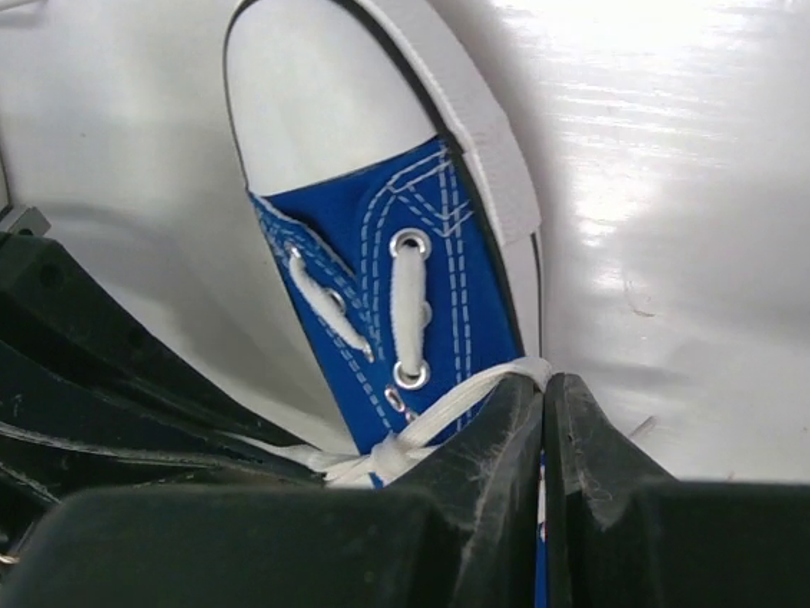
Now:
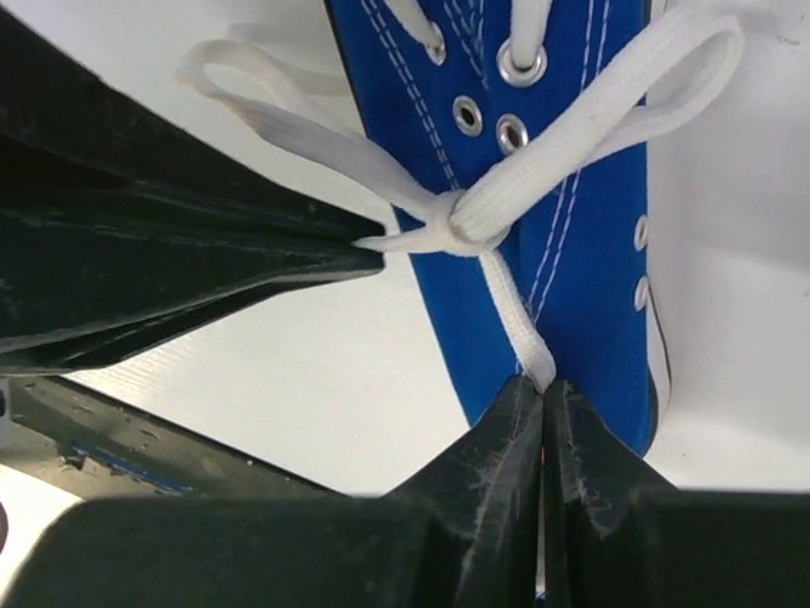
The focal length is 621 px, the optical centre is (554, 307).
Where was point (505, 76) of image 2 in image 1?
[401, 384]
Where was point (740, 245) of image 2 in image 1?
hidden
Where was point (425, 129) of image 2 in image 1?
[372, 403]
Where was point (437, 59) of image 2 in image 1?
[370, 359]
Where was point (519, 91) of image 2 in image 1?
[413, 391]
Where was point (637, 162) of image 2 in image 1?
hidden
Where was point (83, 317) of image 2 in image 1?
moved
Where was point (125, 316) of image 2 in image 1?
moved
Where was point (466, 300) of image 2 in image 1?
hidden
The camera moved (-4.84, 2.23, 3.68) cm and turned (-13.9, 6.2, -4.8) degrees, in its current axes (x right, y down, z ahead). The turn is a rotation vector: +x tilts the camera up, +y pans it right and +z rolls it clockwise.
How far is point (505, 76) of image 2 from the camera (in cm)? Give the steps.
Match in image 1: (401, 384)
Lens distortion: small
Corrected for the turn = (401, 384) rotated by (13.9, -6.2, 4.8) degrees = (327, 216)
Disparity in x = 327 - 505 = -178 px
Pixels from centre = 327 - 554 = -227 px
Depth = (focal length * move right - pixels from centre * move ahead) / disparity = (621 * (-4.84) - (-227) * 3.68) / (-178) = (-3005.64 - (-835.36)) / (-178) = -2170.28 / (-178) = 12.2 cm
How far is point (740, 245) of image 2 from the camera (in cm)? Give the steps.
Match in image 1: hidden, so can't triangulate
Depth by eye ≈ 18.3 cm
